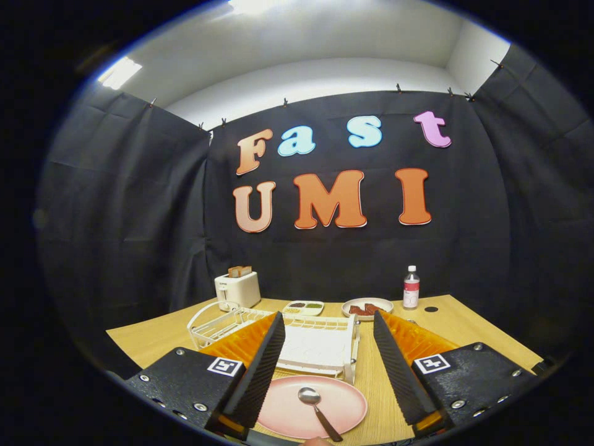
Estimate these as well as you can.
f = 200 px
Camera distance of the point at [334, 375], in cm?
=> 28.4 centimetres
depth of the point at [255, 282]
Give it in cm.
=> 80.4 centimetres
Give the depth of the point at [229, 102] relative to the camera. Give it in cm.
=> 140.4 centimetres
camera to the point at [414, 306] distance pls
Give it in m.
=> 0.566 metres
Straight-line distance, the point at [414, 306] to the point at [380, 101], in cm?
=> 115.9 centimetres
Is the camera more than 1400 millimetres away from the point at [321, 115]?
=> nope
